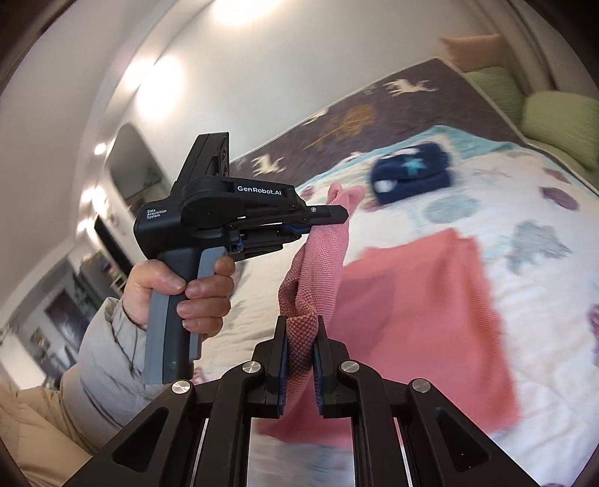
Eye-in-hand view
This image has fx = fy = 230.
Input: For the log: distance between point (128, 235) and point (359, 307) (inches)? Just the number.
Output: 139.9
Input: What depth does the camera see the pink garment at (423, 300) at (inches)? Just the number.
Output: 8.4
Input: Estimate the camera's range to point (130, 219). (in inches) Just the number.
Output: 99.1
